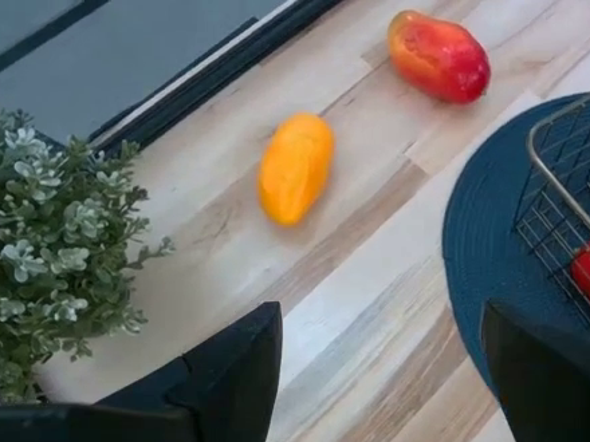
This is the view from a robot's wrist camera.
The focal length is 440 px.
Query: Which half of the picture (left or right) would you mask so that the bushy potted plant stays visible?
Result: right
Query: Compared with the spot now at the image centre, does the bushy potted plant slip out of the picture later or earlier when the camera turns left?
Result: later
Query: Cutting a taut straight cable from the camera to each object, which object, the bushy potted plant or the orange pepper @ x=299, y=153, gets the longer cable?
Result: the orange pepper
